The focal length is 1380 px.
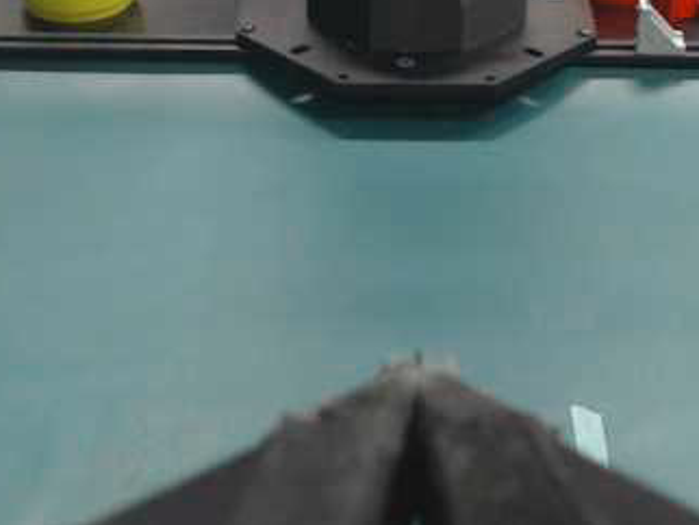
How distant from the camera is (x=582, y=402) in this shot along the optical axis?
0.562m

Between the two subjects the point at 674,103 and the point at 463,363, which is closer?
the point at 463,363

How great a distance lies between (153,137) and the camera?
77.5cm

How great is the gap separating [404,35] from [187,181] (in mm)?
158

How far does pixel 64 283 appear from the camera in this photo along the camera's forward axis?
64.1cm

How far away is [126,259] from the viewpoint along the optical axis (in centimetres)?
66.1

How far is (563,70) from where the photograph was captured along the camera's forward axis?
855 mm

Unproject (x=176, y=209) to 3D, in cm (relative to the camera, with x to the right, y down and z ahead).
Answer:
(-8.7, -2.7, 70.4)

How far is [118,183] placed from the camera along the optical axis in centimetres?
72.7

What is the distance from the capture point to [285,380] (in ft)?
1.887

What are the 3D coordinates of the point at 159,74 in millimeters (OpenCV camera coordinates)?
(-114, -113, 849)

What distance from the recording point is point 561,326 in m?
0.614

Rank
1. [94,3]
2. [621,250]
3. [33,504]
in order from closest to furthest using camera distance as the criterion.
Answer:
[33,504], [621,250], [94,3]

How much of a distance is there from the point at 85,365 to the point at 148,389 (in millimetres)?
33

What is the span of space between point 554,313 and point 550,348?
0.097ft

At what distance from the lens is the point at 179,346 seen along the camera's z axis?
1.961 ft

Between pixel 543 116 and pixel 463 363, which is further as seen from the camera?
pixel 543 116

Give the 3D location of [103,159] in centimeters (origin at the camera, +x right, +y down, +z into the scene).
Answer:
(-13.2, -5.5, 75.0)

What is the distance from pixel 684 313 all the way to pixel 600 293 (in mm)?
40

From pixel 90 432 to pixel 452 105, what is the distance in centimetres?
33.4

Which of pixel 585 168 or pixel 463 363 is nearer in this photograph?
pixel 463 363

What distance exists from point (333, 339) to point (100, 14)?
0.389 meters

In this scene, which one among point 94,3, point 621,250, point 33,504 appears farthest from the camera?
point 94,3
